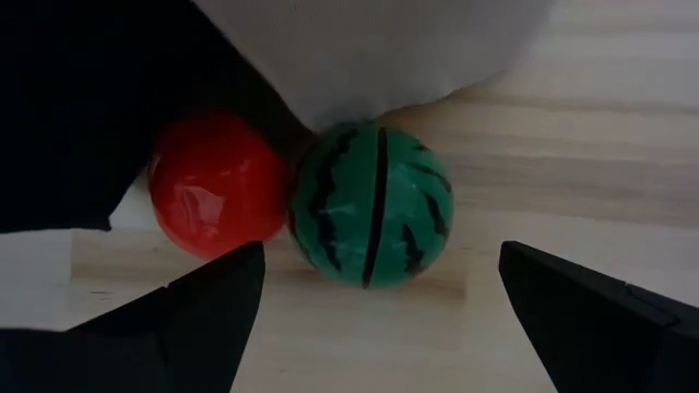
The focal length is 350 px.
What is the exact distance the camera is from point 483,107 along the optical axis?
158 millimetres

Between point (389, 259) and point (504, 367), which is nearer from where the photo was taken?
point (389, 259)

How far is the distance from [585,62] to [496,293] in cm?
10.9

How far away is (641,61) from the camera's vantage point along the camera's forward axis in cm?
15.1

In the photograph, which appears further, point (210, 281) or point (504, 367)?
point (504, 367)

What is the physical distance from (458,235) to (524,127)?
0.056 meters

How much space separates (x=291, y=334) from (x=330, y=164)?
0.319 feet

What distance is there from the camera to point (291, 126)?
166 millimetres

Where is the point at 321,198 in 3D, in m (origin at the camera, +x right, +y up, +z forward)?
(-0.009, 0.001, 0.108)

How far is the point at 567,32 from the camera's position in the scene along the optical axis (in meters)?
0.154

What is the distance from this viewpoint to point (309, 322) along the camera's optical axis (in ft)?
0.547

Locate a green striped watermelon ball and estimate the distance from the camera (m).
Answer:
(369, 205), 0.105 m

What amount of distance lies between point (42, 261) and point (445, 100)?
0.708 ft

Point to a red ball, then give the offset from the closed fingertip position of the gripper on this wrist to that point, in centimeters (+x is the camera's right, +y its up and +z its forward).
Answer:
(213, 179), offset (-5.5, 2.6, 0.5)

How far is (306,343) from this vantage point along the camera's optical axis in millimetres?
167

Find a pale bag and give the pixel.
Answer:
[381, 55]

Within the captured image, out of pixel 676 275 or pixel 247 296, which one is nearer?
pixel 247 296

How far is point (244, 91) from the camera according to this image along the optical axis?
167 millimetres

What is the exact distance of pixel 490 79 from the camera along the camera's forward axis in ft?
0.516

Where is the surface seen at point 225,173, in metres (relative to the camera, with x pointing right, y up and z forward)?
(-0.041, 0.009, 0.115)
